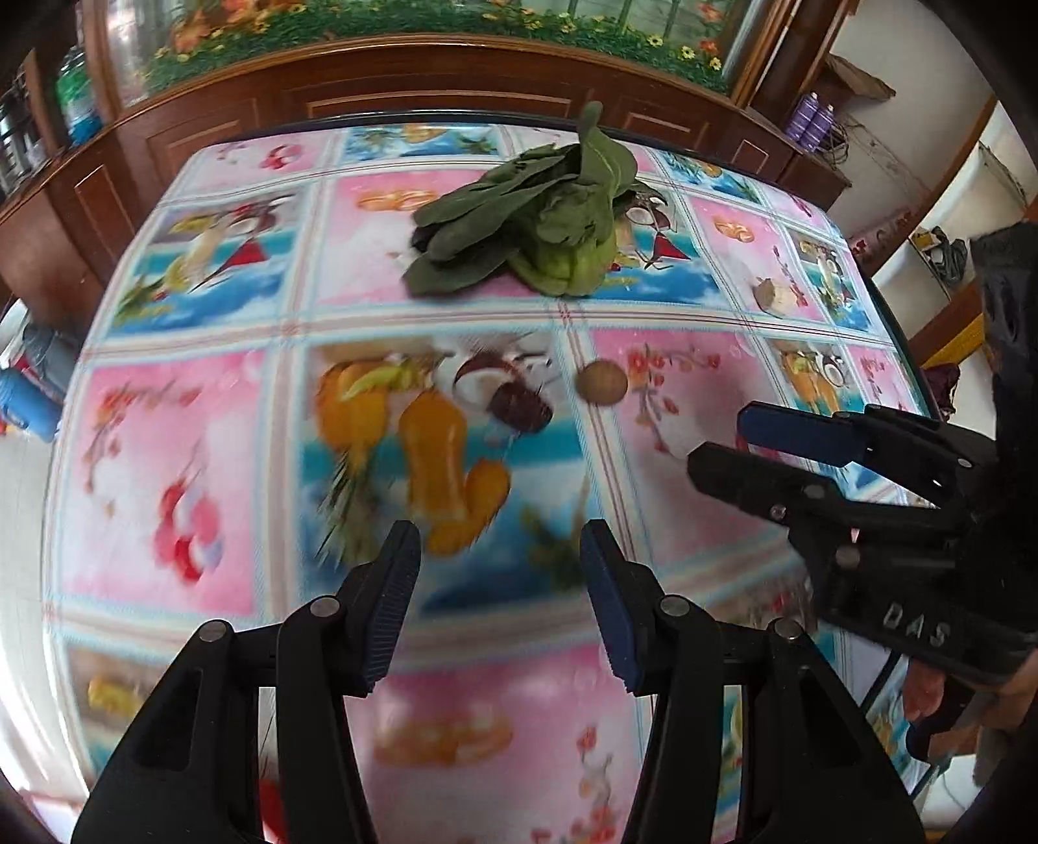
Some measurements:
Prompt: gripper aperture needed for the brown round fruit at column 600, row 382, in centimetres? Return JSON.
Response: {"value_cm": 2.4}

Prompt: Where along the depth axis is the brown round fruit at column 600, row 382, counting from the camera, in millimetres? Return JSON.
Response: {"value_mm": 174}

